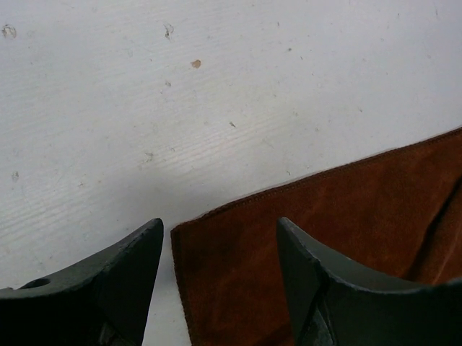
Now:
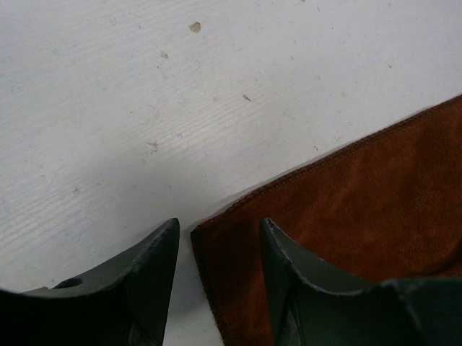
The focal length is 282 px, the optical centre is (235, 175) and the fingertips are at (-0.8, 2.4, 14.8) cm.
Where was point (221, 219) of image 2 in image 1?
[198, 222]
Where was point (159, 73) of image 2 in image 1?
[161, 98]
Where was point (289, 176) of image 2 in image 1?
[262, 194]
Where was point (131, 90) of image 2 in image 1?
[137, 109]
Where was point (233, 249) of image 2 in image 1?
[206, 250]
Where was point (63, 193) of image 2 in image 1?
[71, 186]
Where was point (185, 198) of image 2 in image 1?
[171, 202]
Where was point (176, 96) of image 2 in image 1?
[173, 117]
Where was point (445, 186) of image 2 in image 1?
[398, 218]
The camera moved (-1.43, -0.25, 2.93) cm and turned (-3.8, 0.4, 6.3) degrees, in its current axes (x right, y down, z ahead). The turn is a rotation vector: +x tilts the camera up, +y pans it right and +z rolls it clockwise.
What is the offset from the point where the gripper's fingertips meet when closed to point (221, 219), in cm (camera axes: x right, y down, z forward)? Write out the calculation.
In image 1: (198, 222)
Lens distortion: small
Without the rotation = (198, 222) rotated by (3.8, -0.4, -6.3) degrees = (201, 207)
Disparity in x = 201 - 221 = -20 px
Pixels from centre = 201 - 235 = -34 px
Depth = (focal length · move right - pixels from centre · move ahead) / disparity = (282 · (-1.43) - (-34) · 2.93) / (-20) = (-403.26 - (-99.62)) / (-20) = -303.64 / (-20) = 15.2 cm
Right of the camera = (x - centre x) · depth / focal length = (221 - 235) · 15.2 / 282 = -0.8 cm
Down from the camera = (y - centre y) · depth / focal length = (219 - 175) · 15.2 / 282 = 2.4 cm
Offset = (right, down, depth) - fingertips = (-0.8, 2.4, 15.2) - (-0.8, 2.4, 14.8) = (0.0, 0.0, 0.4) cm
If I closed now, would that point be between the fingertips? yes
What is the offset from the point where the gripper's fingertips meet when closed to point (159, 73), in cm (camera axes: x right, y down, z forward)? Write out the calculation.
In image 1: (161, 98)
Lens distortion: small
Without the rotation = (161, 98) rotated by (3.8, -0.4, -6.3) degrees = (148, 86)
Disparity in y = 86 - 73 = 13 px
Pixels from centre = 86 - 175 = -89 px
Depth = (focal length · move down - pixels from centre · move ahead) / disparity = (282 · (-0.25) - (-89) · 2.93) / 13 = (-70.5 - (-260.77)) / 13 = 190.27 / 13 = 14.6 cm
Right of the camera = (x - centre x) · depth / focal length = (159 - 235) · 14.6 / 282 = -3.9 cm
Down from the camera = (y - centre y) · depth / focal length = (73 - 175) · 14.6 / 282 = -5.3 cm
Offset = (right, down, depth) - fingertips = (-3.9, -5.3, 14.6) - (-0.8, 2.4, 14.8) = (-3.1, -7.7, -0.2) cm
If I closed now, would that point be between the fingertips? no
